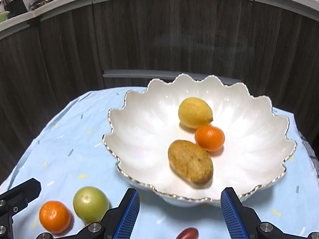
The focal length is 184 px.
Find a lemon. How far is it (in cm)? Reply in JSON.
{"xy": [194, 113], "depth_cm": 29.8}
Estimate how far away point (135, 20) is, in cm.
54.2
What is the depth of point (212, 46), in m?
0.572
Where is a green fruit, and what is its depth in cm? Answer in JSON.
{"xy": [90, 204], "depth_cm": 18.9}
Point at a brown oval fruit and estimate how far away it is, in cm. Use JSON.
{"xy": [190, 166], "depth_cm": 23.6}
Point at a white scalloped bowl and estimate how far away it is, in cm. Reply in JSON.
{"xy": [141, 132], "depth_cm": 31.3}
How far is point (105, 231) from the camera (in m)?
0.070
